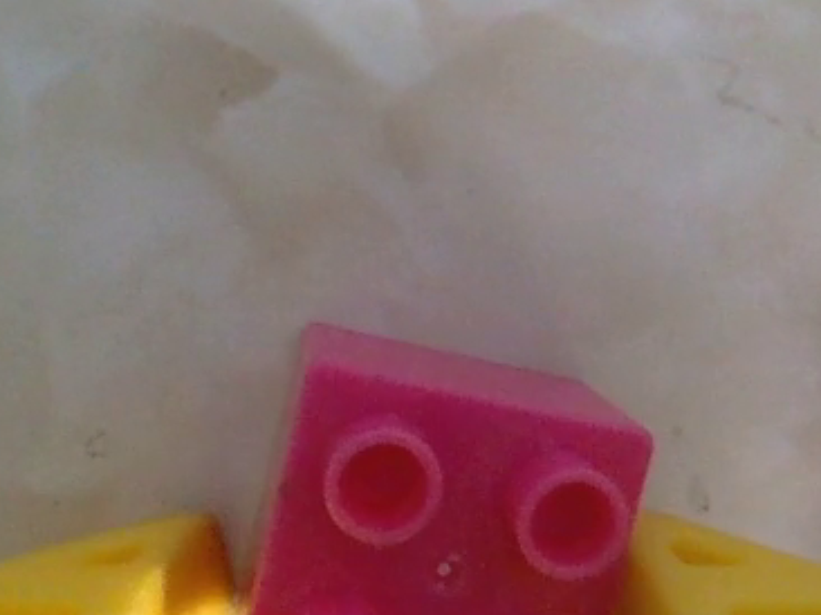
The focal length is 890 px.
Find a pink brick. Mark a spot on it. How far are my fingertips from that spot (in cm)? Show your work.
Where the fingertips would meet: pixel (405, 551), depth ≈ 9.4 cm
Pink brick: pixel (440, 575), depth ≈ 7.6 cm
Forward = object depth - fingertip depth = 7.6 - 9.4 = -1.8 cm
Right of the fingertips ≈ 0.3 cm
Down from the fingertips ≈ -0.4 cm
Distance = √(forward² + right² + down²) = √((-1.8)² + 0.3² + (-0.4)²) = 1.9 cm
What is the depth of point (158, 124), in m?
0.089
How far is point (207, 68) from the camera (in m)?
0.089
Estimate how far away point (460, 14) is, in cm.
9.2
